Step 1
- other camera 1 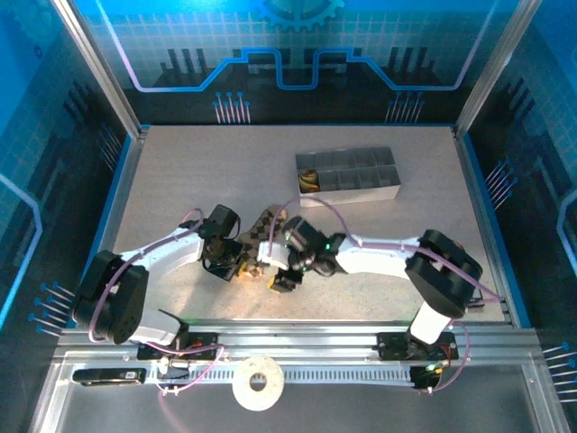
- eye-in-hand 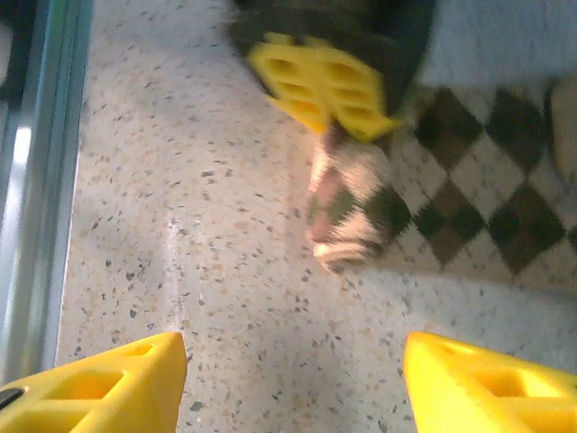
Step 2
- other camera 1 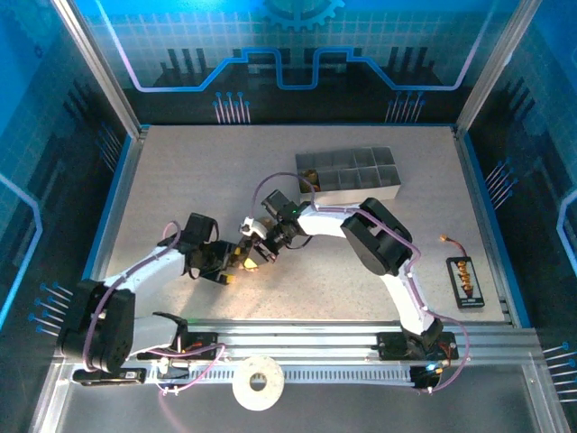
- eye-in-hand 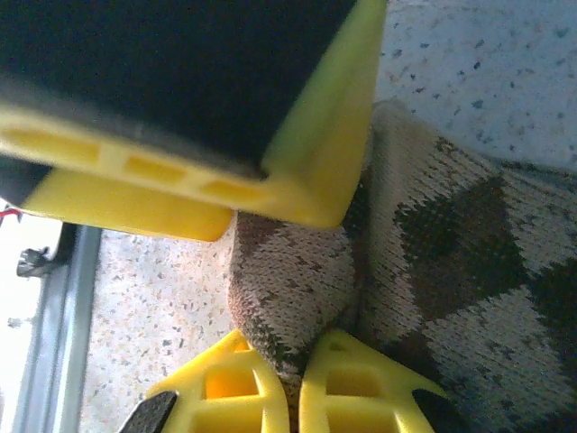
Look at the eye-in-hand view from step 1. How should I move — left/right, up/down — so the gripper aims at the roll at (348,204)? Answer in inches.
Right by 0.8 in, up by 0.8 in
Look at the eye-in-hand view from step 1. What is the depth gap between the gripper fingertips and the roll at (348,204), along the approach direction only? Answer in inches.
1.9 in
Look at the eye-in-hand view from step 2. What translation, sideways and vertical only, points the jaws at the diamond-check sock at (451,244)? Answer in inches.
Right by 1.6 in, up by 1.0 in
